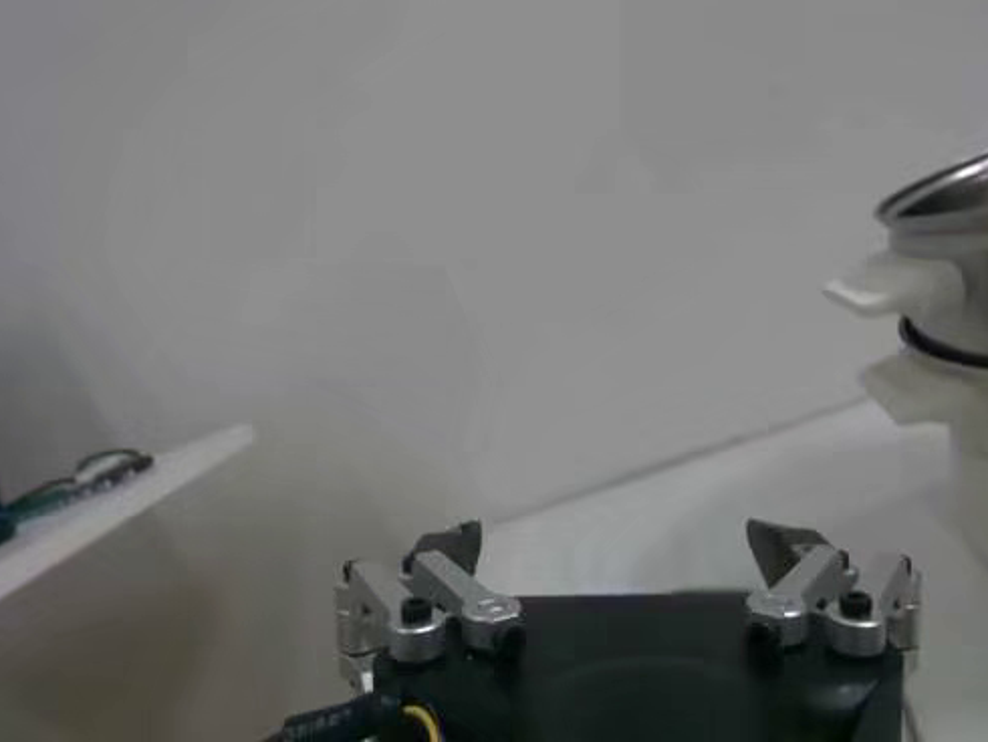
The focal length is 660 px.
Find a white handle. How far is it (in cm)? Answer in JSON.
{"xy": [900, 285], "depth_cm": 30.9}
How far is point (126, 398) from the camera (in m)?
0.722
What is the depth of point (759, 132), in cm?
62.6
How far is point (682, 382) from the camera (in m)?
0.689
